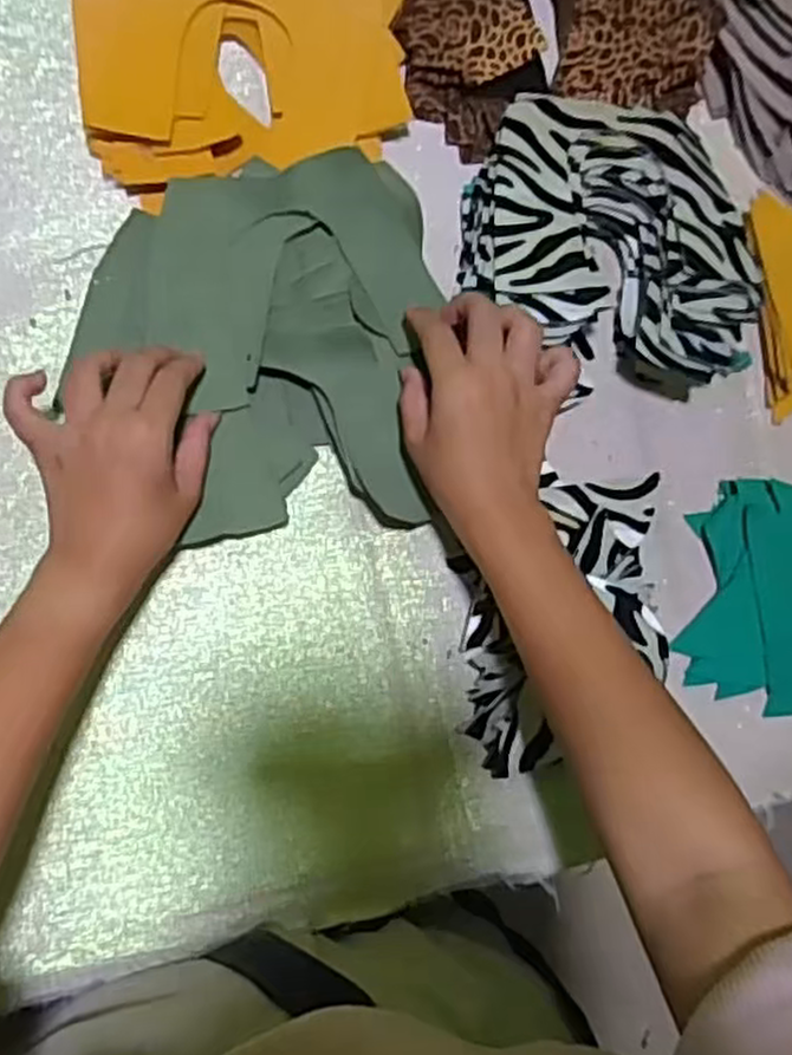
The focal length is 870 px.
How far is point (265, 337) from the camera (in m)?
0.464
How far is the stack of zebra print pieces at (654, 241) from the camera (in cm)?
52.0
